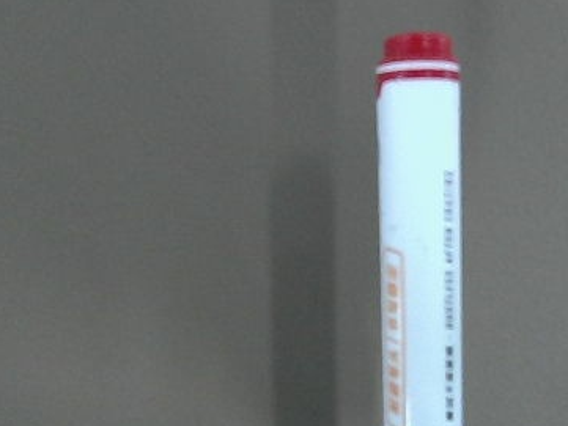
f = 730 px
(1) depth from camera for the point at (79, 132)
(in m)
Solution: 0.20 metres.
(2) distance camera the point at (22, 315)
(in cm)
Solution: 21 centimetres.
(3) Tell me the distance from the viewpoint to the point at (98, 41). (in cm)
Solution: 20 centimetres.
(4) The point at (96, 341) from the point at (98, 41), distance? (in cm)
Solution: 8 centimetres.
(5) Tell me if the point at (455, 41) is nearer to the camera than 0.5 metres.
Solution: Yep.
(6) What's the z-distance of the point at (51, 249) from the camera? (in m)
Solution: 0.21 metres.
